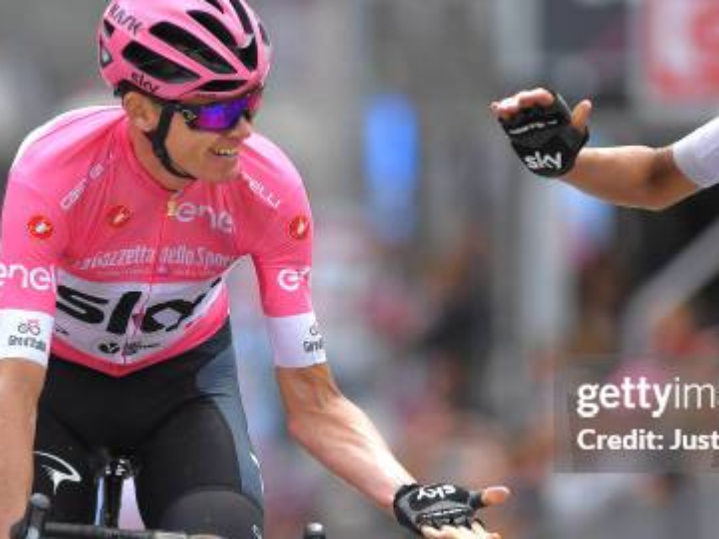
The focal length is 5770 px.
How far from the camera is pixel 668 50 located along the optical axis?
30965 millimetres

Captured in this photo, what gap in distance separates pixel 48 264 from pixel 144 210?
1.74 ft

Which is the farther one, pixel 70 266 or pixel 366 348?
pixel 366 348

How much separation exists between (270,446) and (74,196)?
2336 centimetres

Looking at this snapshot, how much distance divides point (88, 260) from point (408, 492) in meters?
1.27

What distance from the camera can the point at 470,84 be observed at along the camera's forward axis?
4490cm

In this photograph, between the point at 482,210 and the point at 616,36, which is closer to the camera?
the point at 616,36

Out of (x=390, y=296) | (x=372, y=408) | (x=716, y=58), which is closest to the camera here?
(x=716, y=58)

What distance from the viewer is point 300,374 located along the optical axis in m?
16.3

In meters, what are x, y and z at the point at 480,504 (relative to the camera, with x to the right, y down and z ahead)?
(0.31, 0.60, 14.80)

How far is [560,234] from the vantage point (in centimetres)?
3608

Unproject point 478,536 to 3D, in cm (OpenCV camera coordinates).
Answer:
(30, 68, 1474)

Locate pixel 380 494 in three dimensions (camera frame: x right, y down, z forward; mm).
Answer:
(57, 610, 15687)

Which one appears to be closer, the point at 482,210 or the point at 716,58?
the point at 716,58

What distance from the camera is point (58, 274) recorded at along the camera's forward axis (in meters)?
16.1

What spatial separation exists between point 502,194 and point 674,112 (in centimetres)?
763

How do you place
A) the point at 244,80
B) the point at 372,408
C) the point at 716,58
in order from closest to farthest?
the point at 244,80, the point at 716,58, the point at 372,408

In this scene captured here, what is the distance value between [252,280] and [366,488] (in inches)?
1066

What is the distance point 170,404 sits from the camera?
651 inches

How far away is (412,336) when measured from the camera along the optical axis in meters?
43.7

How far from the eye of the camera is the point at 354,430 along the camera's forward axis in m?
16.1

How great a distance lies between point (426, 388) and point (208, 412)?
2317 centimetres

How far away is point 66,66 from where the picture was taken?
70125 mm
